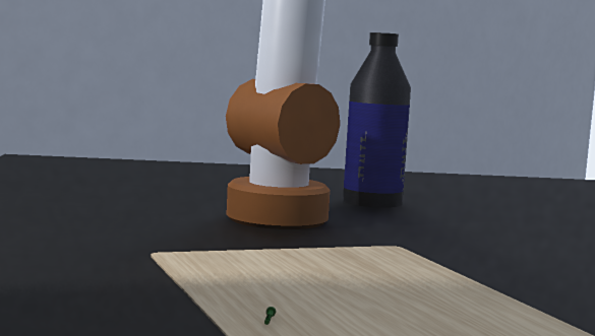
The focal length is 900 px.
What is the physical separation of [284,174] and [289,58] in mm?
102

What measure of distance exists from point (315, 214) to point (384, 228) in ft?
0.22

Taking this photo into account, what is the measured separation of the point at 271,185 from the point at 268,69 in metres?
0.10

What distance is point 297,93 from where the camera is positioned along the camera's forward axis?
0.78 metres

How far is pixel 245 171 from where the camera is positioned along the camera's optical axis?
1.17 m

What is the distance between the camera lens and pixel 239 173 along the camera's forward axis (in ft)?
3.75

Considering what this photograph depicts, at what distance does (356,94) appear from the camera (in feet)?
3.06

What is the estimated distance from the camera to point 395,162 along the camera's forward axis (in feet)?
3.06

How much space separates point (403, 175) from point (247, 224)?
0.22 meters

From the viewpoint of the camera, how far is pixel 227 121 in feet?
2.70

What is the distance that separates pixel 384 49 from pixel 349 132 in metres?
0.09

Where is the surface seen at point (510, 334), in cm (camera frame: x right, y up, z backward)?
(12.1, -9.5, -50.7)

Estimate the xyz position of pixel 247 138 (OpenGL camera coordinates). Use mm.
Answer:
(-45, 26, -807)

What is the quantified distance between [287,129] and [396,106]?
0.19 metres

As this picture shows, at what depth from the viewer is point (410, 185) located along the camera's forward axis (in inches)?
44.00

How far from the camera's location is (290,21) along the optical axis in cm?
78.3

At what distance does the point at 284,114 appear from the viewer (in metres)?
0.77

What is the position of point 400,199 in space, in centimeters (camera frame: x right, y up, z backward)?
(10.9, -3.3, -94.9)
